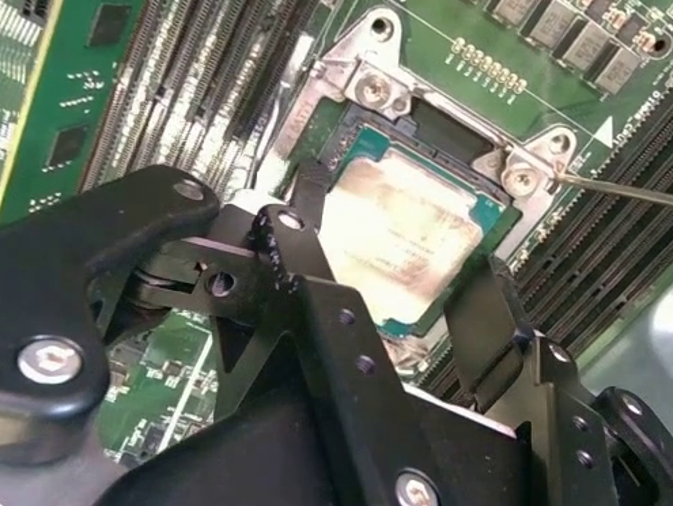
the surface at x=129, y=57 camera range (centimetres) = 13.0
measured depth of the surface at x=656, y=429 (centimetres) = 10.6
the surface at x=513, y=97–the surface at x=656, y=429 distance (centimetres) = 8.5
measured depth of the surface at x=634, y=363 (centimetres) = 16.7
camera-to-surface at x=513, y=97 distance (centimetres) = 13.7
